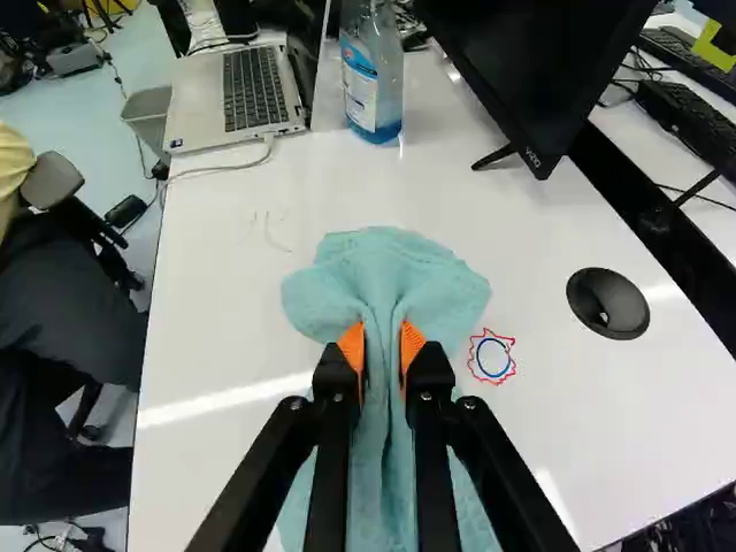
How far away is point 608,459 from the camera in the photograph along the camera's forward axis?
0.238m

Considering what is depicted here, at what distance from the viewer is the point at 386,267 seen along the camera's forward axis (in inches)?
7.87

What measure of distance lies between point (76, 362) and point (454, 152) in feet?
2.613

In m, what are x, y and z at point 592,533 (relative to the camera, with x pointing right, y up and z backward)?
(0.173, -0.198, -0.214)

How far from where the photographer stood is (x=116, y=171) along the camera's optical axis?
153.3 cm

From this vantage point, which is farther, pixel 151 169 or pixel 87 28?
pixel 87 28

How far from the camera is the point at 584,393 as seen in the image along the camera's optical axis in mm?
263

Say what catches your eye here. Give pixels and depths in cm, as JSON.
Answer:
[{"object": "spray bottle", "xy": [373, 81], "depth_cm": 35.7}, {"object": "round black grommet", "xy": [607, 304], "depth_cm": 30.6}, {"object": "laptop", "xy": [236, 94], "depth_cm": 48.4}, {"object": "towel", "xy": [391, 259], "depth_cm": 20.3}, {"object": "monitor", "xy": [535, 69], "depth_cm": 30.6}]

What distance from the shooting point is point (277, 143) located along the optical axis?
0.441m

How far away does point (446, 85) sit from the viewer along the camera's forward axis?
520 millimetres

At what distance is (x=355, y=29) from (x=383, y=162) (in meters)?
0.158

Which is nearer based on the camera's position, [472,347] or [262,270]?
[472,347]

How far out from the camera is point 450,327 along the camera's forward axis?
20.0 cm

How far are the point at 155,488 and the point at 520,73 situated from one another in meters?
0.571

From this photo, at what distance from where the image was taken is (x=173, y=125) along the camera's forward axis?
17.52 inches

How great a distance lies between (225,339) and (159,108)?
160.4 centimetres

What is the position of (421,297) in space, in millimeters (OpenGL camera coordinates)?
(31, -7, -199)

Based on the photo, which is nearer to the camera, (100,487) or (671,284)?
(671,284)
